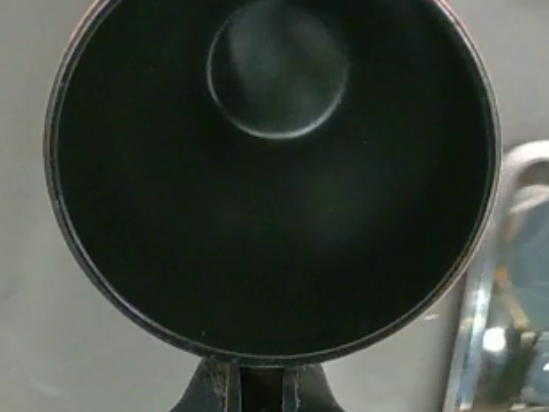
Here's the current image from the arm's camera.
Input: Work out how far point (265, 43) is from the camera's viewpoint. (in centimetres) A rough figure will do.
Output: 14
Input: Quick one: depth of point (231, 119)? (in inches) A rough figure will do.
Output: 6
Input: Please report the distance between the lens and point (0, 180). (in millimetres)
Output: 317
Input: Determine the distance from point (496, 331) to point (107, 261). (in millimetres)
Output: 283
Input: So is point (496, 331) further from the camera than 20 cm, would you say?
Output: Yes.
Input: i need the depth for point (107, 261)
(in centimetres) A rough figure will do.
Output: 10
